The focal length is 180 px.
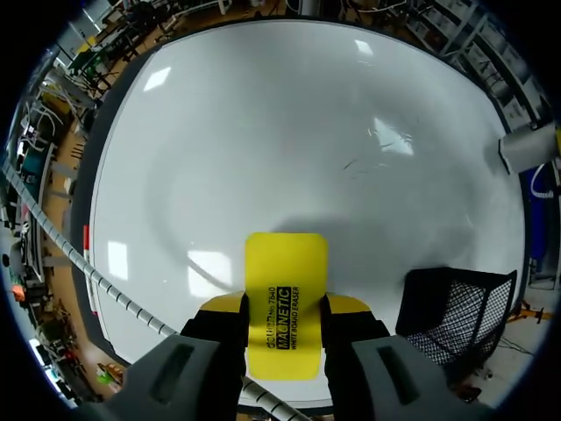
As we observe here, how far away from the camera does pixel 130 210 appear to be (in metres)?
0.156

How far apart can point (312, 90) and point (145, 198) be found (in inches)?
8.52

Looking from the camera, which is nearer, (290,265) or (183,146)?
(290,265)

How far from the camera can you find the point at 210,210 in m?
0.154

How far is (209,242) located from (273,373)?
4.57 inches

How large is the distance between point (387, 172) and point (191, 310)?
0.230 meters

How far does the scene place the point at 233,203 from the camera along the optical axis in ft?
0.506

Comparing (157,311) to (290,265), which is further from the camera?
(157,311)

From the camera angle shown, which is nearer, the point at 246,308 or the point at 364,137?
the point at 246,308

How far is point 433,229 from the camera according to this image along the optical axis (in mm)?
147

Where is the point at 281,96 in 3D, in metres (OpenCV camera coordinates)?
(-0.004, -0.125, 0.167)

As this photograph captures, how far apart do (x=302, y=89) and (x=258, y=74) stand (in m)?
0.061

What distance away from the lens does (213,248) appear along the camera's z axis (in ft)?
0.490

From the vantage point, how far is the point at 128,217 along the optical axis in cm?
15.5

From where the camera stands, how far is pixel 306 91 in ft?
0.551

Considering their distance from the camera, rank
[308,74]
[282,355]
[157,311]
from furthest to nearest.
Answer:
[308,74], [157,311], [282,355]

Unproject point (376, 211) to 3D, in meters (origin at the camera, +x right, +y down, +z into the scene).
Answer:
(0.081, -0.003, 0.151)

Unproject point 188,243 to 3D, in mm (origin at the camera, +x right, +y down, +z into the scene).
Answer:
(-87, 26, 150)

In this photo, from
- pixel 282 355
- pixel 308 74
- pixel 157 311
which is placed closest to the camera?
pixel 282 355

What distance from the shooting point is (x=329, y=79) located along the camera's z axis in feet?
0.559

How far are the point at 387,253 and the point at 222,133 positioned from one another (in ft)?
0.636

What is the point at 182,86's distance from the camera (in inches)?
6.92

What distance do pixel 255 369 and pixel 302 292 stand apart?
0.063m
